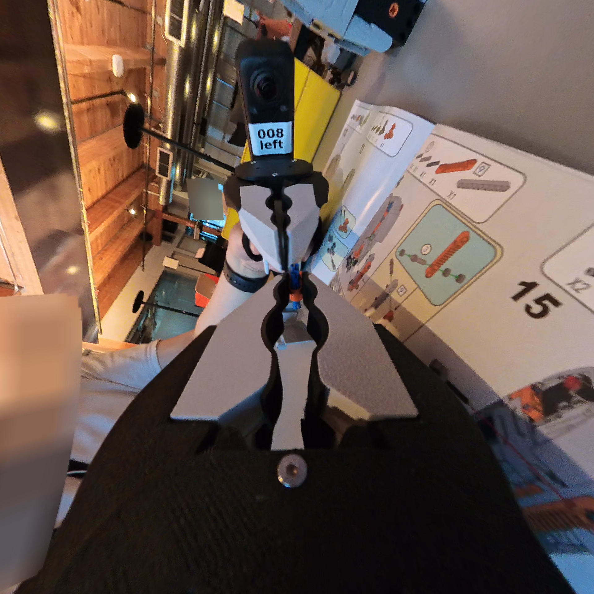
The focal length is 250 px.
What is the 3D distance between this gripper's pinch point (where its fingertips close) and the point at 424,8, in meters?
0.228

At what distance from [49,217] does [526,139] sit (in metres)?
4.024

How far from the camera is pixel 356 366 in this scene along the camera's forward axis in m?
0.078

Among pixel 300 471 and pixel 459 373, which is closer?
pixel 300 471

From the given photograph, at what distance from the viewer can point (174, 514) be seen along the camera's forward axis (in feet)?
0.146

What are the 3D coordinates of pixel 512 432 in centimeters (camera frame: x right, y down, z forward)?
(5.9, 3.7, 6.8)

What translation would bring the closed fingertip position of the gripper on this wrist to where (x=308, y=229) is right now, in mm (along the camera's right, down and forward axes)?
(9, -33, 16)

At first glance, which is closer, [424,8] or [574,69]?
[574,69]

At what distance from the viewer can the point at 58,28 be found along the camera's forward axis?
1.923 metres

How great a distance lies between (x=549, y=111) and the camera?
0.276 feet

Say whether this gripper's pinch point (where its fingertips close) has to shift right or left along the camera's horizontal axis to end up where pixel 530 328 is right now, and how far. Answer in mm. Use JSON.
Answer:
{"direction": "right", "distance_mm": 68}

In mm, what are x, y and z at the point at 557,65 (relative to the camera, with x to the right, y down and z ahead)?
(90, -80, 86)

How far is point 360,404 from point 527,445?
1.72 inches

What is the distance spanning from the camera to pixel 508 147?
0.287 feet

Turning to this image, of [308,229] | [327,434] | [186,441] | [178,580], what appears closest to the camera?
[178,580]

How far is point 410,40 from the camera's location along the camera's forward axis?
0.196 metres

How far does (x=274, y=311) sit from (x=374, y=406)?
0.053 meters

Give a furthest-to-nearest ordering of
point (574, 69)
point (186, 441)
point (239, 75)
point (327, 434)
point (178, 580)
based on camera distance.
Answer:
point (239, 75)
point (327, 434)
point (574, 69)
point (186, 441)
point (178, 580)

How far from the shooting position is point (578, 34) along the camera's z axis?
82 millimetres

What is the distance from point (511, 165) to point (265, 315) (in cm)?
10.2

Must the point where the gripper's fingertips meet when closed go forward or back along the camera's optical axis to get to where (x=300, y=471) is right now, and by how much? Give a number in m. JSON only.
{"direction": "back", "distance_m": 0.102}

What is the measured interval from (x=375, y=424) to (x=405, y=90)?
0.740ft

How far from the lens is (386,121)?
0.157 meters

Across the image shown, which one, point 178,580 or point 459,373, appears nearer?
point 178,580

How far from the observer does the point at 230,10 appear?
4170 millimetres

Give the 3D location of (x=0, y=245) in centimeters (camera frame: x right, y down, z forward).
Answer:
(-354.9, -61.3, 298.3)
